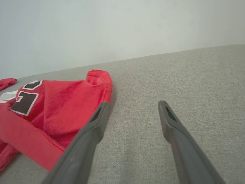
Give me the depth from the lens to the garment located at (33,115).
It's 8.3 in away.
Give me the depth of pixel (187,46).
It's 21.1 in away.
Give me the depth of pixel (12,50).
It's 28.5 in away.
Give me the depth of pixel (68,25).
It's 23.5 in away.
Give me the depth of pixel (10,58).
It's 29.6 in away.
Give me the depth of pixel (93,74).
It's 11.4 in away.
